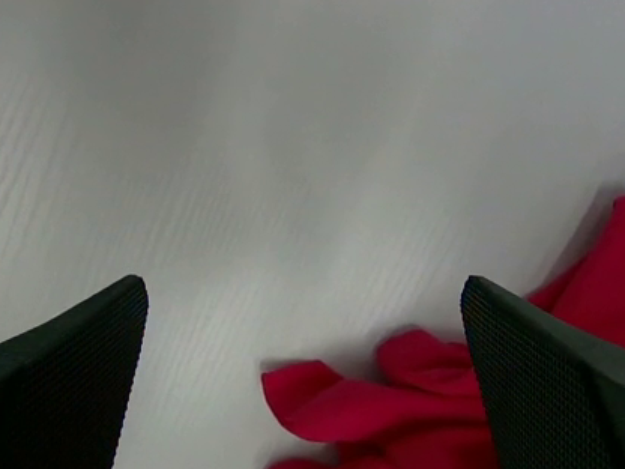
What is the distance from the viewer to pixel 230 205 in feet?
1.01

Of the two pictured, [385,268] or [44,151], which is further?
[385,268]

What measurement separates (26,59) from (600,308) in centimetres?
32.2

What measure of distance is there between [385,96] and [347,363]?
0.15 m

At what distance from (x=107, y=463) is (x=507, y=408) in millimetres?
85

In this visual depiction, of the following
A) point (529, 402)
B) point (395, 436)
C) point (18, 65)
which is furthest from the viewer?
point (395, 436)

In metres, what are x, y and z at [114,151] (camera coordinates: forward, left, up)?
(0.293, 0.098, 0.042)

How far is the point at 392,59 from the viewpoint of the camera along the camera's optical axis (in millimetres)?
308

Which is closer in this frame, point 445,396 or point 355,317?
point 445,396

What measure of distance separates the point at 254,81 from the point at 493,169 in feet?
0.46

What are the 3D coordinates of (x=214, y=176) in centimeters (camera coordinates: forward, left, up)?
(30.3, 5.0, 3.0)

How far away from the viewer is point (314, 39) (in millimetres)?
300

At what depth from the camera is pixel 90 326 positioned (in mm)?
115

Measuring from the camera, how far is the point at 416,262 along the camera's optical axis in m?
0.33

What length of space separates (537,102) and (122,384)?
0.28m

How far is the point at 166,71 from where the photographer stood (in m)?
0.29

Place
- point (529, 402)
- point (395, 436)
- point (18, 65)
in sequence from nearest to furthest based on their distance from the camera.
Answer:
point (529, 402) → point (18, 65) → point (395, 436)

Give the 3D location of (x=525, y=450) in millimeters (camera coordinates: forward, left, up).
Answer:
(113, -41, -42)

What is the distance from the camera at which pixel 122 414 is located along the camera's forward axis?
0.445ft

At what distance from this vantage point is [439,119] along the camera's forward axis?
0.32 m

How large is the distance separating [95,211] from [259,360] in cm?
11.6

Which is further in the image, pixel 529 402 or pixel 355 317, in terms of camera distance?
pixel 355 317

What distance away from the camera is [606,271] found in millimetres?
323
